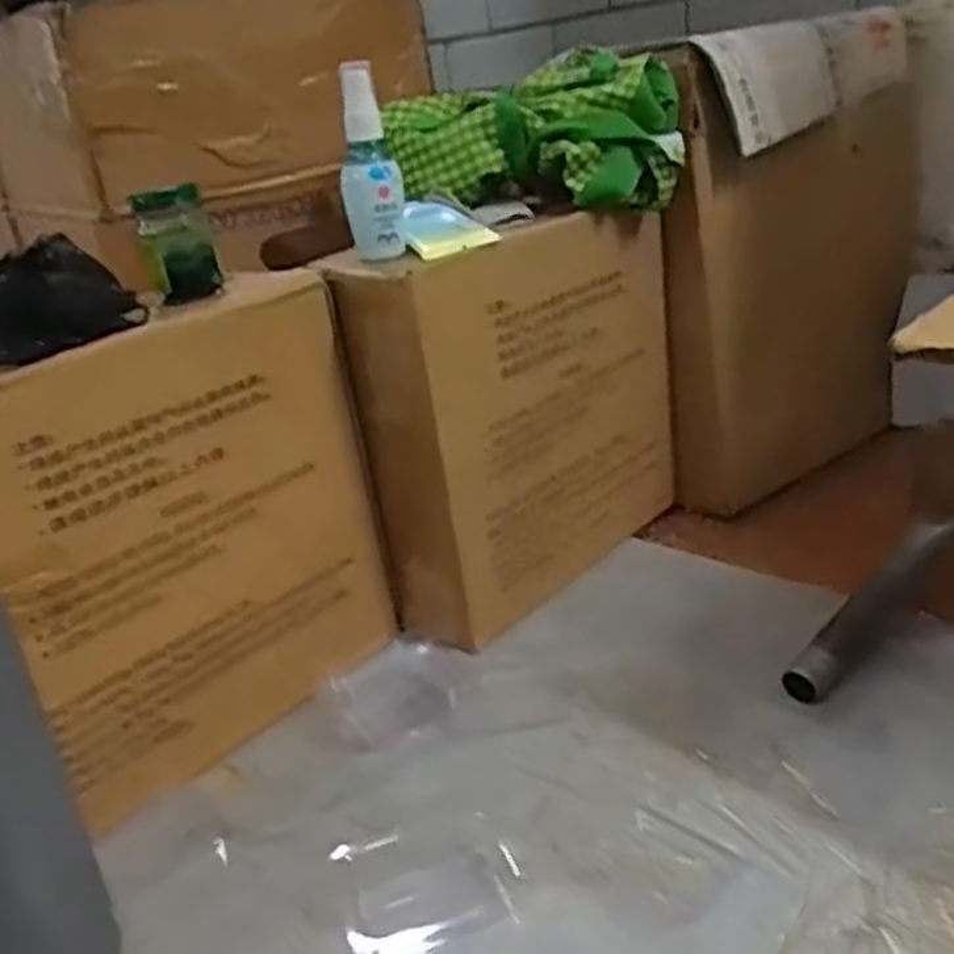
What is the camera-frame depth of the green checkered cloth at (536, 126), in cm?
75.4
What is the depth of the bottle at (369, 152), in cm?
64.6
